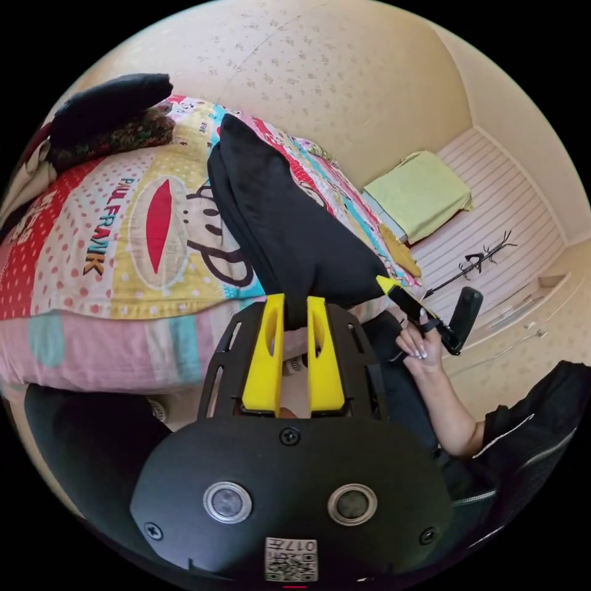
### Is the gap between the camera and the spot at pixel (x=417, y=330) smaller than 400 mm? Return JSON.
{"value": true}

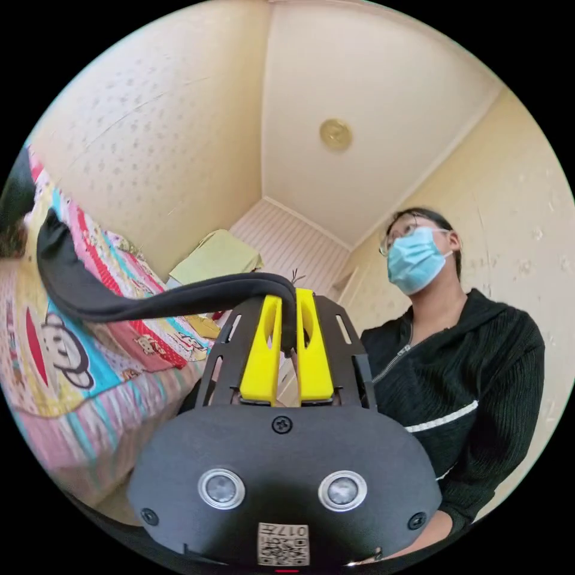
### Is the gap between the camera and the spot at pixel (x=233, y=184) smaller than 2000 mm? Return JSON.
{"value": false}

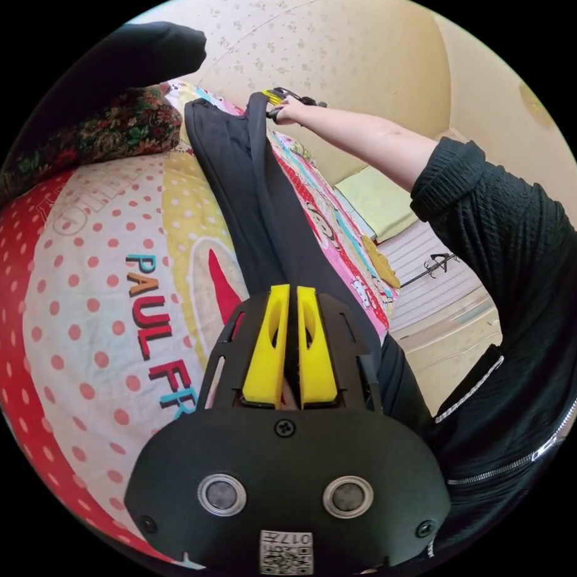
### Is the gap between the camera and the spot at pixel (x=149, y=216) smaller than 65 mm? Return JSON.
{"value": false}

